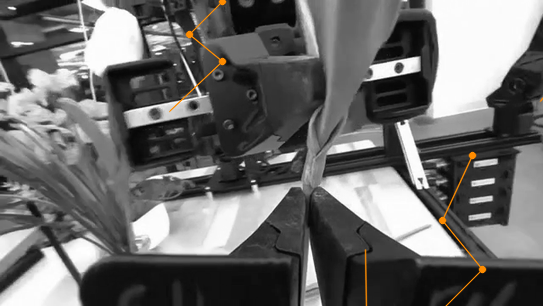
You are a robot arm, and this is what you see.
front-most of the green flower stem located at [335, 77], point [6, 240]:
The green flower stem located at [335, 77]
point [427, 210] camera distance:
17.2 inches
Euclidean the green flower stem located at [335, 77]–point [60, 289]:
21.7 inches
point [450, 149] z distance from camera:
22.8 inches
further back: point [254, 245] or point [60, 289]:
Point [60, 289]
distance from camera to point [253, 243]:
2.5 inches
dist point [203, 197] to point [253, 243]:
23.6 inches
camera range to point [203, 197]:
25.1 inches
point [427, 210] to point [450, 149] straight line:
8.6 inches
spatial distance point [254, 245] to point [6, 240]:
14.8 inches
